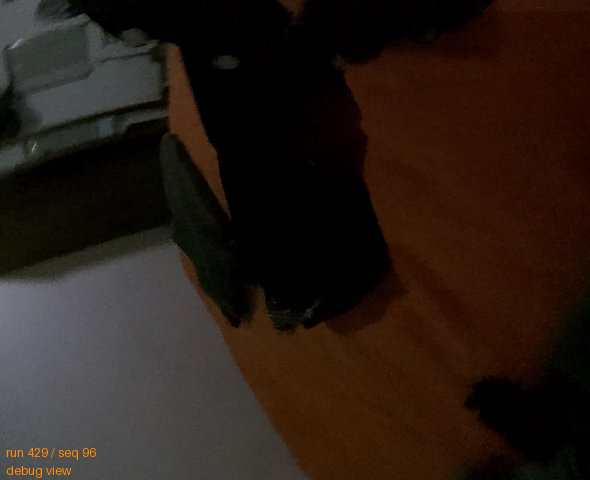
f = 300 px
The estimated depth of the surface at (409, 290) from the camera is 30.5 cm.
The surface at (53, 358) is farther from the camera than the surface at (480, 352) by 69.8 cm.
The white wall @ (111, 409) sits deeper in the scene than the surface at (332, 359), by 40.8 cm.
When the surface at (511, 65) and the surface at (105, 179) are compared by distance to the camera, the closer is the surface at (511, 65).
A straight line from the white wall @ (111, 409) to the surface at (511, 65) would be 138.8 cm long.
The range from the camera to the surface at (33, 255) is 121.6 cm.
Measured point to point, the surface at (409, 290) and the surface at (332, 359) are 23.3 cm apart.
